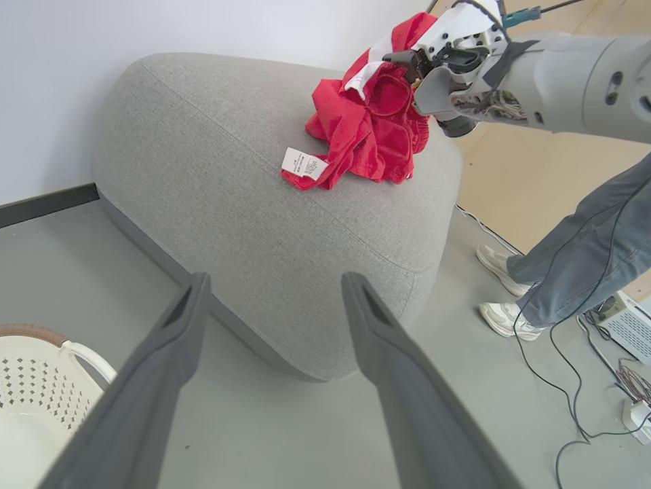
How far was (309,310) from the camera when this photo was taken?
42.1 cm

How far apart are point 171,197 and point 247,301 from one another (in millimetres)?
179

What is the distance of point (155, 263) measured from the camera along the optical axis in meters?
0.586

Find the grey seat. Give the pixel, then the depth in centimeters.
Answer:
[255, 203], 40.3 centimeters

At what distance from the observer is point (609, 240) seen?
0.975 meters

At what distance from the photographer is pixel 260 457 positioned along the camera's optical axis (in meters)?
0.461

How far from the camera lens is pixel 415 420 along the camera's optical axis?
2.58 inches

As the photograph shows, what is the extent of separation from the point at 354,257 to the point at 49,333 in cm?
32.7

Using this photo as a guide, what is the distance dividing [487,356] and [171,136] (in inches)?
38.56

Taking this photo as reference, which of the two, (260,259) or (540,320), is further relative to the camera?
(540,320)

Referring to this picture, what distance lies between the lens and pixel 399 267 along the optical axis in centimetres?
40.2

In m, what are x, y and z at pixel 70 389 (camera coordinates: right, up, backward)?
(-0.259, -0.149, -0.305)

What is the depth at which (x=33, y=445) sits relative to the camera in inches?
12.63

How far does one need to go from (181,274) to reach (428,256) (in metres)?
0.372

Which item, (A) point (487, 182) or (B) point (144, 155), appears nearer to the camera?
(B) point (144, 155)

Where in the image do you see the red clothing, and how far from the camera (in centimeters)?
[370, 128], 39.0 centimeters

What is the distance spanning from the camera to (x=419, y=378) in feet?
0.234

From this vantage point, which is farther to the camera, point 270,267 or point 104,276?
point 104,276

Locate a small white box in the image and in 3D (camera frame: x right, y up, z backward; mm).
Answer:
(636, 333), at (1451, -416, -1662)

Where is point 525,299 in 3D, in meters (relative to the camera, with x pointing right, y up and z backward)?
(0.632, -0.176, -1.129)
